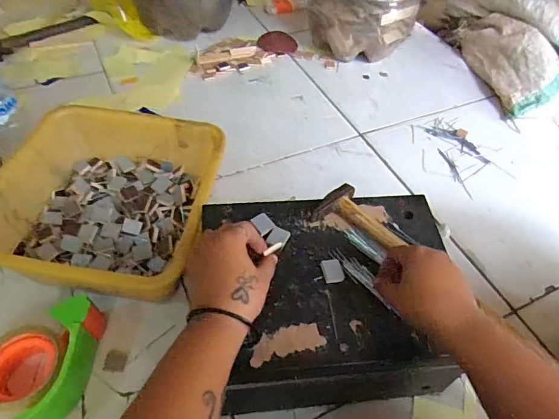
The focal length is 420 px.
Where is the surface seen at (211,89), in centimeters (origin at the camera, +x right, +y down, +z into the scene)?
(-14.1, -25.0, 87.0)

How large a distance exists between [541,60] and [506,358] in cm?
79.4

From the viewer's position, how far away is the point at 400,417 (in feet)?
1.600

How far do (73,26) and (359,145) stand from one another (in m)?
0.768

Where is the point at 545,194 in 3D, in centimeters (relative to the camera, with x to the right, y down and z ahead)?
(46.4, -2.7, 72.1)

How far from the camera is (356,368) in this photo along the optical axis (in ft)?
1.299

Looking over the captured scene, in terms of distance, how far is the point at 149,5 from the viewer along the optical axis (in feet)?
3.136

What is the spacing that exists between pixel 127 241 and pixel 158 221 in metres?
0.048

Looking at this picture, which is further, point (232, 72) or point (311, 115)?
point (232, 72)

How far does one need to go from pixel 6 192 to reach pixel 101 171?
145mm

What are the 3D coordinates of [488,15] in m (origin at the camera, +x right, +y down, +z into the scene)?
(0.480, -0.445, 0.951)

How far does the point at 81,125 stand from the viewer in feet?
2.103

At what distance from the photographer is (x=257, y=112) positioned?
0.830 m

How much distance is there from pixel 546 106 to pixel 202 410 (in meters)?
0.924

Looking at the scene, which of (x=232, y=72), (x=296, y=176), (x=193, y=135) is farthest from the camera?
(x=232, y=72)

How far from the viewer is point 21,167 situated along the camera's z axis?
575 mm

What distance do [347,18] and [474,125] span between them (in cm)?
34.6

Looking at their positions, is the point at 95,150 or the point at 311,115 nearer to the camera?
the point at 95,150

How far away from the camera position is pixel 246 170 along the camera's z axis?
733 mm

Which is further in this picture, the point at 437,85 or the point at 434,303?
the point at 437,85

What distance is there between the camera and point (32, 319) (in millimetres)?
559

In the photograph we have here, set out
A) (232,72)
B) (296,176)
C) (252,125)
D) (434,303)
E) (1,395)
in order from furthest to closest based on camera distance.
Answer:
(232,72), (252,125), (296,176), (1,395), (434,303)

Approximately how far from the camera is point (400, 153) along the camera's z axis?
2.514 feet
